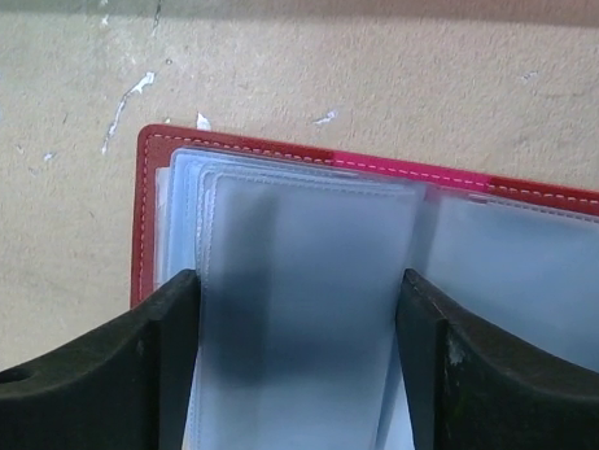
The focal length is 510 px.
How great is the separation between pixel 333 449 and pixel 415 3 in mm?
128

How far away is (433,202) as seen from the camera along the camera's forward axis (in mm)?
137

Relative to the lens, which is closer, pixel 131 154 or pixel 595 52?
pixel 595 52

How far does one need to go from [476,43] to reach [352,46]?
33mm

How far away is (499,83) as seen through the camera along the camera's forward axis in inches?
5.31

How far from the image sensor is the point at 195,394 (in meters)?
0.146

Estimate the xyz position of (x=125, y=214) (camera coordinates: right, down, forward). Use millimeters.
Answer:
(-56, -3, 164)

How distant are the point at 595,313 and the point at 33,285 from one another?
178mm

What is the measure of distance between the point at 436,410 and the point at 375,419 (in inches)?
1.95

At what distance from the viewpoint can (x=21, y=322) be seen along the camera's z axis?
0.598 ft

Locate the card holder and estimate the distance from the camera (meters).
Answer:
(554, 253), 0.135 meters

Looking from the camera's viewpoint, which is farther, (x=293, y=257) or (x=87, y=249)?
(x=87, y=249)

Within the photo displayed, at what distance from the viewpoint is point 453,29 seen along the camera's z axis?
0.437 ft

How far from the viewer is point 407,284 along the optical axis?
0.436ft

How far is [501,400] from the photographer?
0.069 metres

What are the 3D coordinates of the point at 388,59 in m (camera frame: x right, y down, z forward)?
(0.024, -0.045, 0.138)

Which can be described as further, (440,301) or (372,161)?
(372,161)

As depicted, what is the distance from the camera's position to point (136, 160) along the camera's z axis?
15.8 cm
